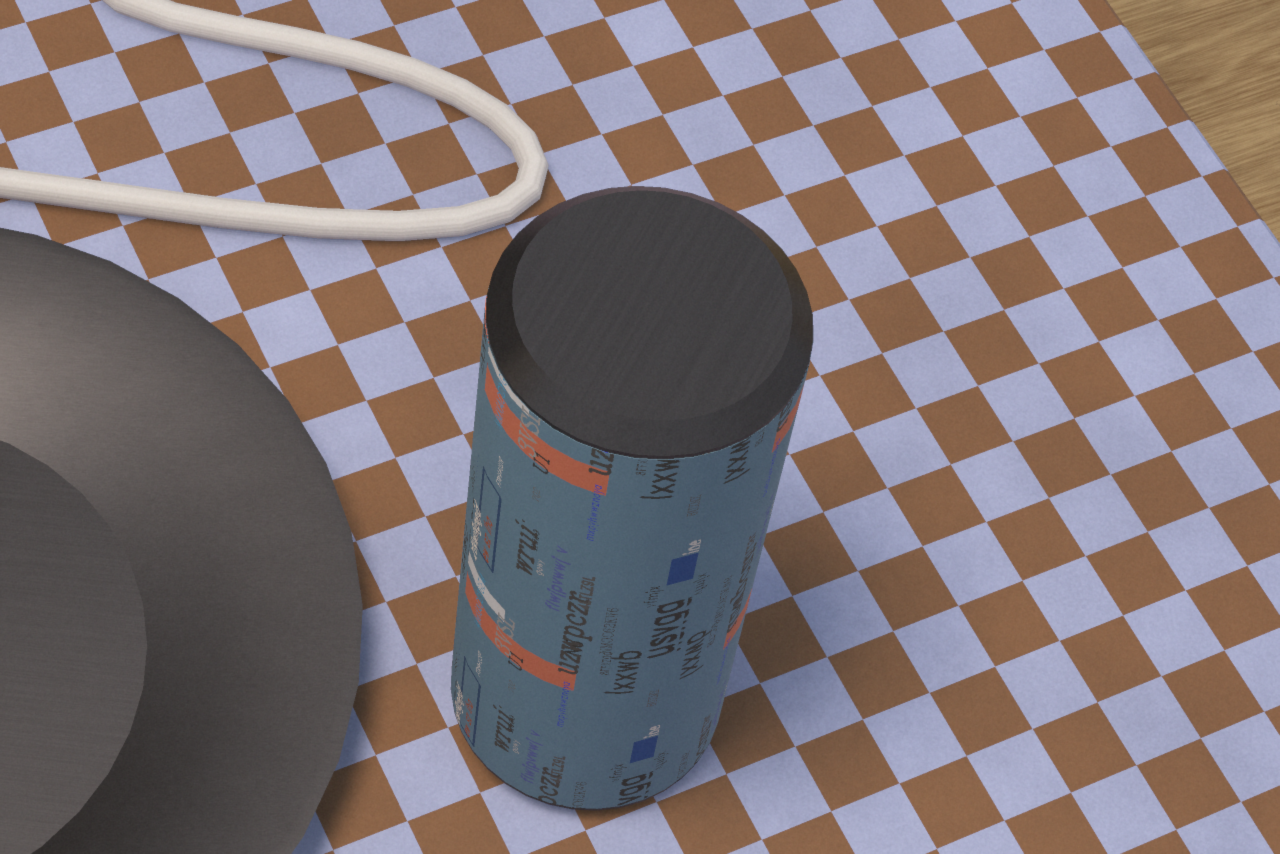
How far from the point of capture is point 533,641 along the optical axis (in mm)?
524

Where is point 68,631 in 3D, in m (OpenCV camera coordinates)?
(-0.111, 0.040, 0.581)

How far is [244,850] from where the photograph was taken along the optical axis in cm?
54.8

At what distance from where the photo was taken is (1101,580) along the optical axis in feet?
2.019

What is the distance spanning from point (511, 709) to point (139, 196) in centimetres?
15.8

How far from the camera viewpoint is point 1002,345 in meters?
0.645

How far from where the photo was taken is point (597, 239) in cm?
48.3

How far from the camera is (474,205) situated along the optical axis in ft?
2.114

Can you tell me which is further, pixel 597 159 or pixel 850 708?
pixel 597 159

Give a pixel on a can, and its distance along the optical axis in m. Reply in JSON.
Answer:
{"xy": [620, 488], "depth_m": 0.475}

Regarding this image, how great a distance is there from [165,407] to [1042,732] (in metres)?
0.187

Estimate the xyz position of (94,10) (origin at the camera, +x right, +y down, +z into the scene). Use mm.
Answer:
(-122, -93, 672)

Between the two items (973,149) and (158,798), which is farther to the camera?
(973,149)

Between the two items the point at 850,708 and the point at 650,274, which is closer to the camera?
the point at 650,274

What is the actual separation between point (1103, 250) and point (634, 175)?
0.345ft

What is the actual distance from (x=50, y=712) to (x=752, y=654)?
5.43 inches

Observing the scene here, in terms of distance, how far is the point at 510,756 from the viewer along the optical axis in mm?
562

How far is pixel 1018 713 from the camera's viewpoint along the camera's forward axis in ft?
1.956
